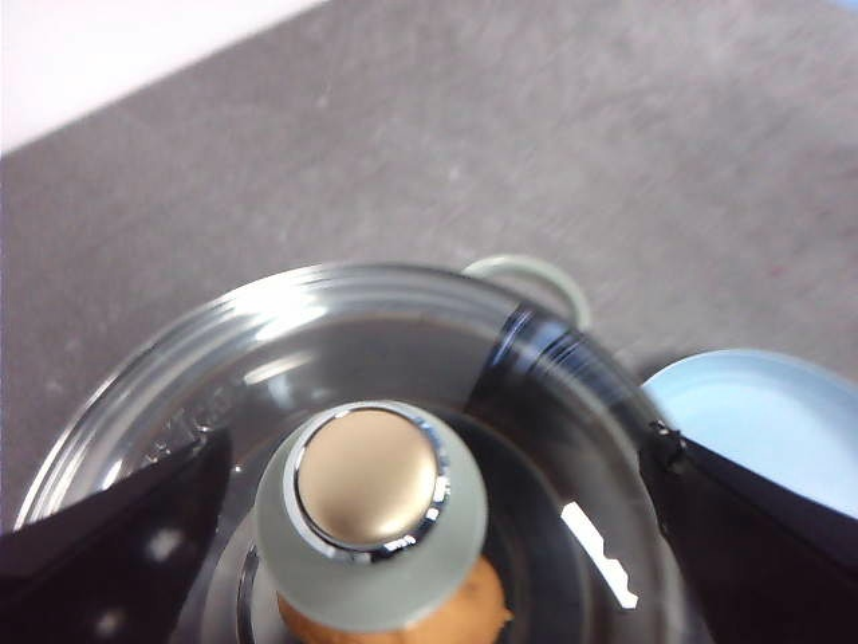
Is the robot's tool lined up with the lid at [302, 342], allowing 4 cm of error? No.
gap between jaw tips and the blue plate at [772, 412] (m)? Approx. 0.343 m.
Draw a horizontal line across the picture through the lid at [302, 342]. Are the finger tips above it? No.
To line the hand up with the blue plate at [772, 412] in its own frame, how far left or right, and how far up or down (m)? 0.216 m right / 0.122 m down.
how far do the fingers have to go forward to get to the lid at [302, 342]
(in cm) Approx. 14.2 cm.
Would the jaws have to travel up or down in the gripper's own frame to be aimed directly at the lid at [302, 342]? Down.
